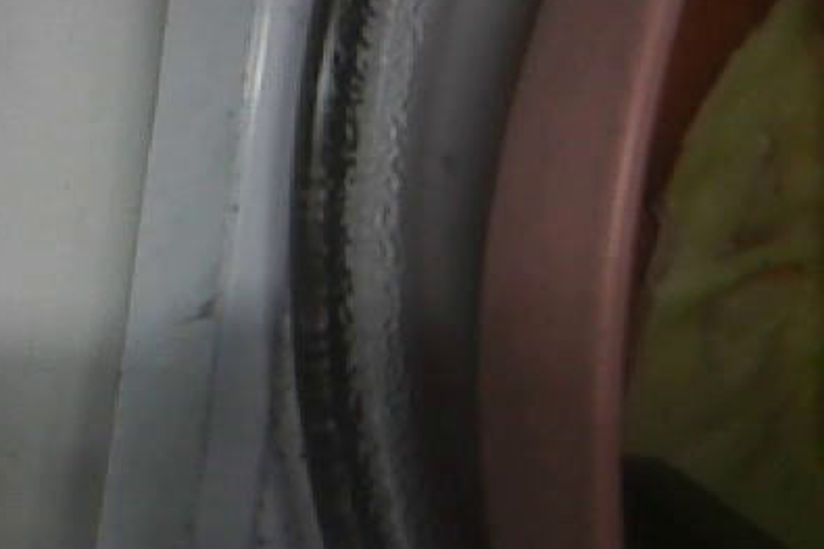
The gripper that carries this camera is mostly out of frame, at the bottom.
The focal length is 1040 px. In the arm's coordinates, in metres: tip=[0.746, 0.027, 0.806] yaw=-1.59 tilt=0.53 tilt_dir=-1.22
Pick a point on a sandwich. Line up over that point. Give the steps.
Sandwich: pixel (770, 203)
Spot straight below the gripper: (263, 515)
Error right in the image ≈ 0.062 m
Error up in the image ≈ 0.036 m
Image right, in the arm's axes = (cos(yaw), sin(yaw)) = (cos(-1.59), sin(-1.59)) = (-0.019, -1.000)
Image up, in the arm's axes = (-sin(yaw), cos(yaw)) = (1.000, -0.019)
Move = error right × image right + error up × image up = 0.062 × (-0.019, -1.000) + 0.036 × (1.000, -0.019) = (0.035, -0.063) m
New position = tip + move = (0.746, 0.027) + (0.035, -0.063) = (0.781, -0.036) m
Distance to move = √(0.035² + (-0.063)²) = 0.072 m
Lined up before the move (within 0.02 m)? 0.072 ≥ 0.02, so no
